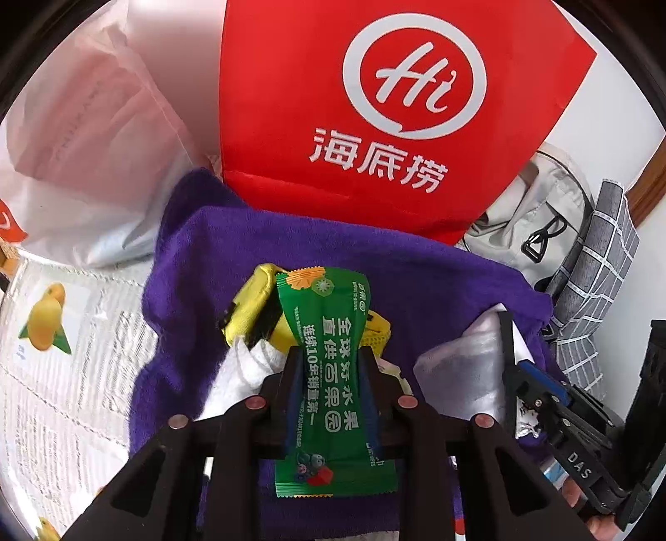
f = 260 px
As far as I can tell, the spot at (x=362, y=96) is 11.5 cm from the camera.
As far as I can tell, the spot at (x=159, y=162) is 13.0 cm from the camera.
As far as I can tell, the spot at (x=276, y=318) is 15.6 cm from the camera.
As far as I can tell, the spot at (x=197, y=458) is 6.0 cm from the camera.
As far as I can tell, the spot at (x=436, y=304) is 22.0 cm from the camera.
As far as I can tell, the spot at (x=499, y=227) is 23.3 cm from the camera.
In the real scene, the spot at (x=276, y=318) and the spot at (x=499, y=227) are separated by 25.0 cm, point to point.
